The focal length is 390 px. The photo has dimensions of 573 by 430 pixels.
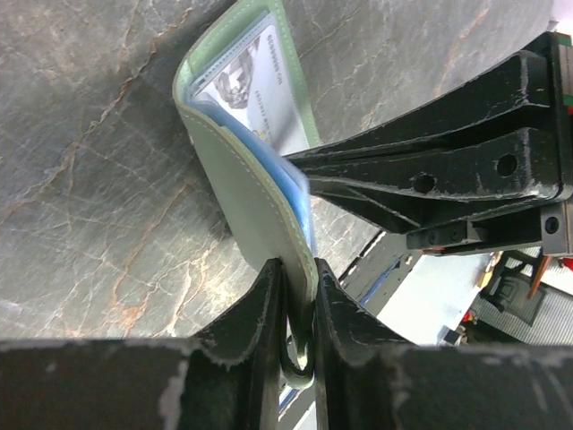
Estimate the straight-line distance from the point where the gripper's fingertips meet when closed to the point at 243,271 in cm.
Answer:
9.0

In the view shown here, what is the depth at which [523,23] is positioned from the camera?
0.438 meters

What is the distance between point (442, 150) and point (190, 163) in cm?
10.8

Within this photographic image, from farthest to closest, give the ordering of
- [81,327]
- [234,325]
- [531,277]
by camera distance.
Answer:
[531,277]
[81,327]
[234,325]

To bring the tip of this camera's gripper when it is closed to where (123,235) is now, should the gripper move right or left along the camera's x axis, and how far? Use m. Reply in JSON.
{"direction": "left", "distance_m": 0.073}

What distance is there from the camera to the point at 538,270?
10.045 ft

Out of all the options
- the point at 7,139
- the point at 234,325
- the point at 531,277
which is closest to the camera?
the point at 234,325

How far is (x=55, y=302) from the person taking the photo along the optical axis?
154mm

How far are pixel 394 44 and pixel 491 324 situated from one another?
13.882 ft

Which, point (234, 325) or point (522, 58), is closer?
point (234, 325)

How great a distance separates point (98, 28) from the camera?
13.0cm

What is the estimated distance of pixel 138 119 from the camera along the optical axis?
0.494ft

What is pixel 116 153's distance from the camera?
0.492 feet

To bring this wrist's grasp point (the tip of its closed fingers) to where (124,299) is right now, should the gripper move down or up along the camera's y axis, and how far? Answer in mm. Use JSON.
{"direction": "down", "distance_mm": 19}

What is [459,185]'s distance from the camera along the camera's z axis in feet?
0.463

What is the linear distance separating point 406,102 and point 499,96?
175mm

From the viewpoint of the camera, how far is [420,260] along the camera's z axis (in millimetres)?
471

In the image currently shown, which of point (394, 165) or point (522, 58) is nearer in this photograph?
point (522, 58)

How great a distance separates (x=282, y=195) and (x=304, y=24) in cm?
11.8

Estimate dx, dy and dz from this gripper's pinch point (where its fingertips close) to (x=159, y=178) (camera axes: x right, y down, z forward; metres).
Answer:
(-0.058, -0.035, 0.018)

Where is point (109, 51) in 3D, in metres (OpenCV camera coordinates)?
(-0.061, -0.056, 0.134)

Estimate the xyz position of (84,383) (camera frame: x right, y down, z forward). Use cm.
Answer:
(-1.6, 1.4, 3.2)

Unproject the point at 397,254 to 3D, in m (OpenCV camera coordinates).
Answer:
(0.117, 0.042, 0.405)

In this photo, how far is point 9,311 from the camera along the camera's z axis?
0.470 ft

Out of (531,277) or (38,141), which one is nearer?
(38,141)

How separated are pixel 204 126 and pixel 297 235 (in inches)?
2.02
